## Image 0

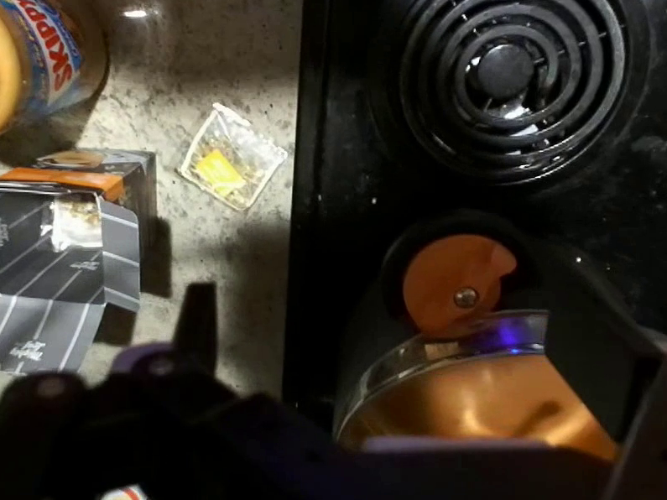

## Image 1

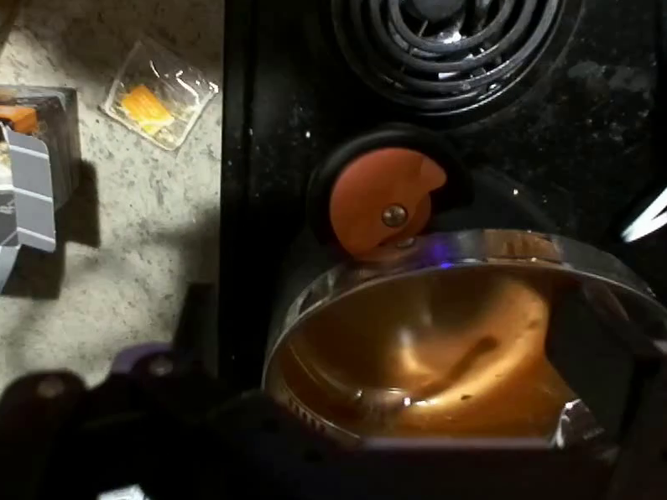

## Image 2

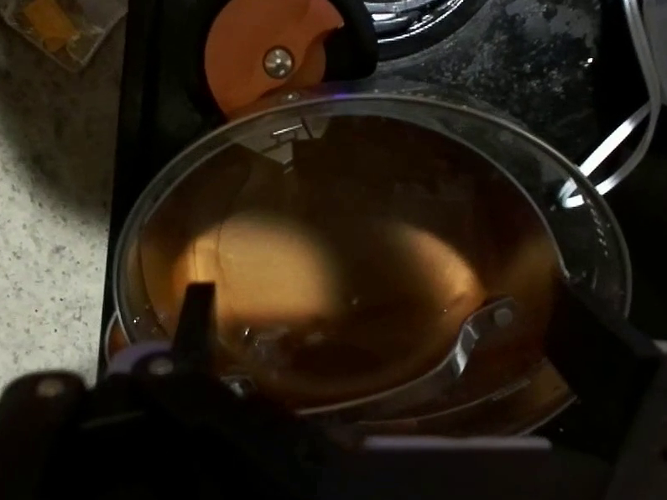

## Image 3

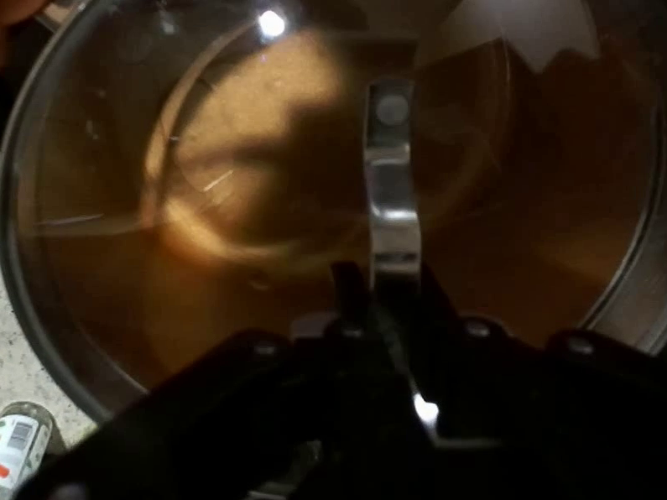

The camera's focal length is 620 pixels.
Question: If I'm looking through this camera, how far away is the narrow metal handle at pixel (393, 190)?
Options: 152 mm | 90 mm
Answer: 152 mm

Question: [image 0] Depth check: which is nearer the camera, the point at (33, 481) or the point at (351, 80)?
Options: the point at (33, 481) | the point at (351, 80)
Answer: the point at (33, 481)

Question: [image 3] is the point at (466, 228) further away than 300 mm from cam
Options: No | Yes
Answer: No

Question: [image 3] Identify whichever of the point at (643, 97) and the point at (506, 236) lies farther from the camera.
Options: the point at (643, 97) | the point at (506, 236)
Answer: the point at (506, 236)

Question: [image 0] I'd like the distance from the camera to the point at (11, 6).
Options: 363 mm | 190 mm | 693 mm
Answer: 363 mm

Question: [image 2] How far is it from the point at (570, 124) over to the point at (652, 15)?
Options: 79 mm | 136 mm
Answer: 79 mm

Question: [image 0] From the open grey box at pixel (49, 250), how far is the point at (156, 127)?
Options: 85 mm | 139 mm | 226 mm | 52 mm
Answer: 139 mm

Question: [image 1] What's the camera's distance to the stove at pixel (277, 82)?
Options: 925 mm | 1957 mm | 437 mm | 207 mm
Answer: 437 mm

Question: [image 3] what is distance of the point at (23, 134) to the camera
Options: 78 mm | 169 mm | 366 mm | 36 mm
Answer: 169 mm

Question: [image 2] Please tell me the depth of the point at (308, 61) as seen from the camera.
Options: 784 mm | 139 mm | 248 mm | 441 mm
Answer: 248 mm

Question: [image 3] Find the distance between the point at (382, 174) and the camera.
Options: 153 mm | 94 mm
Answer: 153 mm

